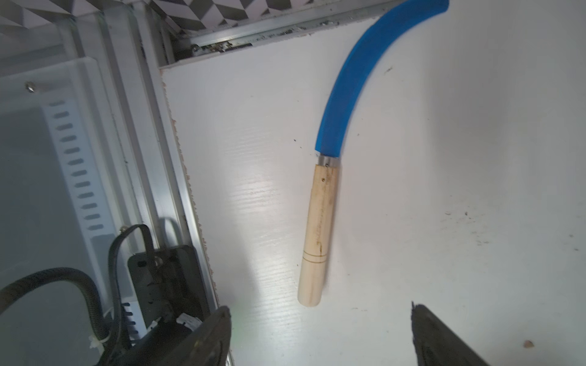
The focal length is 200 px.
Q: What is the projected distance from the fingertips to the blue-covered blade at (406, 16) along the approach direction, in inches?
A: About 6.6 in.
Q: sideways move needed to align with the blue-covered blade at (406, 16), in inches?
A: My estimate is 3.4 in to the right.
